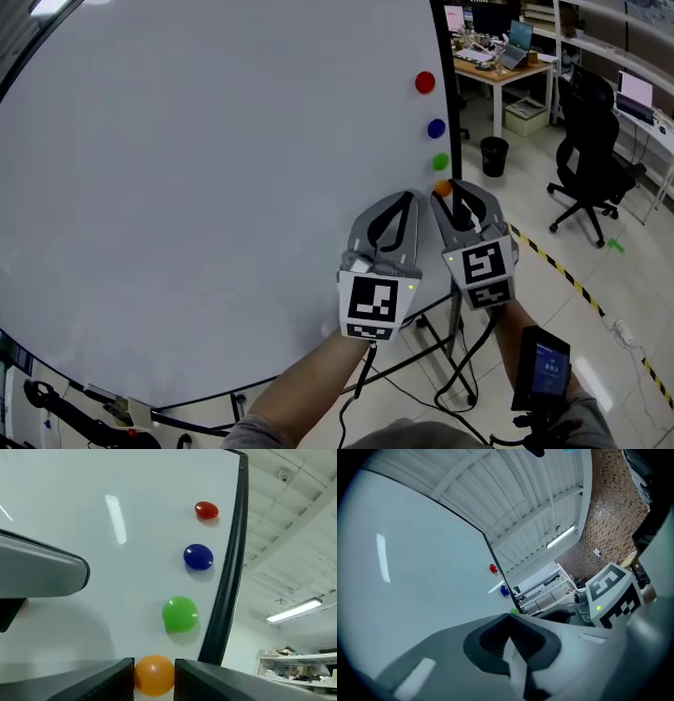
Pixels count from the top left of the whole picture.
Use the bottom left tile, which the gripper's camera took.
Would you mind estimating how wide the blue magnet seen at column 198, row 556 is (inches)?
1.1 inches
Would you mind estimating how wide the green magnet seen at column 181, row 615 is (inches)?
1.1 inches
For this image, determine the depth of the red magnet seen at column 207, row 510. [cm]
16.9 centimeters
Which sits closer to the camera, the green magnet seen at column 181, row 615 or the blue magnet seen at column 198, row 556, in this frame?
the green magnet
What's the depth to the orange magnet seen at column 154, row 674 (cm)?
9.9 centimeters
